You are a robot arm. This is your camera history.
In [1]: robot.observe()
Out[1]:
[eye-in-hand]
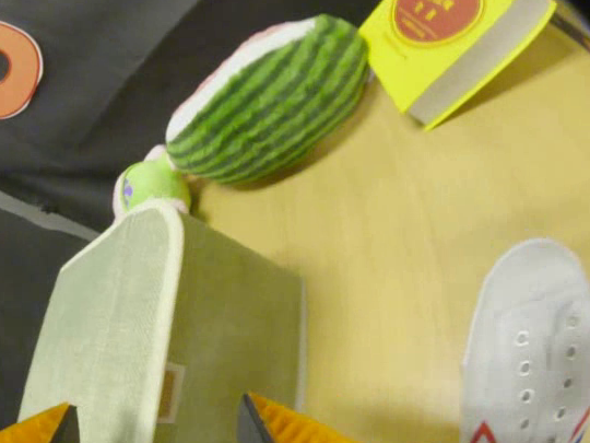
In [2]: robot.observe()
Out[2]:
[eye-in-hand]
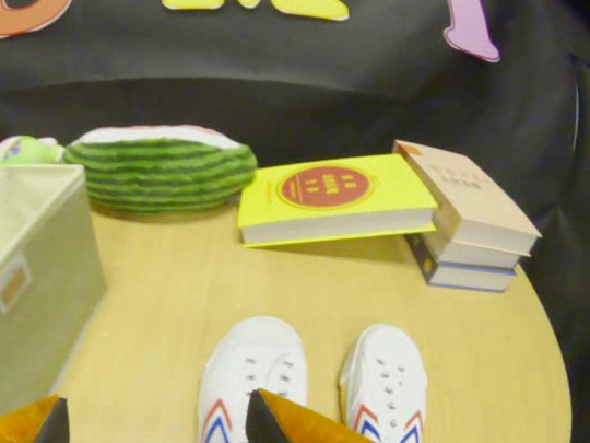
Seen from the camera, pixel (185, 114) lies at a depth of 0.673 m.
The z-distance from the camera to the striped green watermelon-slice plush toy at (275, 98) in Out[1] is 0.338 m.
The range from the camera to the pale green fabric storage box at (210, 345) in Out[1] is 0.187 m.
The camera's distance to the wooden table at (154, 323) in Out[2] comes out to 0.328 m.
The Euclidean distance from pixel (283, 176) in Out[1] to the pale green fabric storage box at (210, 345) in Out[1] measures 0.292 m.
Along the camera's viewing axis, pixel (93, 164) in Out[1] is 0.702 m out.
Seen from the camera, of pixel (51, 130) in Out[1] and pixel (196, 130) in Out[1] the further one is pixel (51, 130) in Out[1].
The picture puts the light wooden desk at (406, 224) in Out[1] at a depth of 0.296 m.
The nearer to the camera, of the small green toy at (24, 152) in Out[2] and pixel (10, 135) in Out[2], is the small green toy at (24, 152) in Out[2].
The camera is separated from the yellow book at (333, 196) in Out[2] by 0.498 m.
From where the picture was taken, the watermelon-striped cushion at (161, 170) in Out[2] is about 0.442 m away.
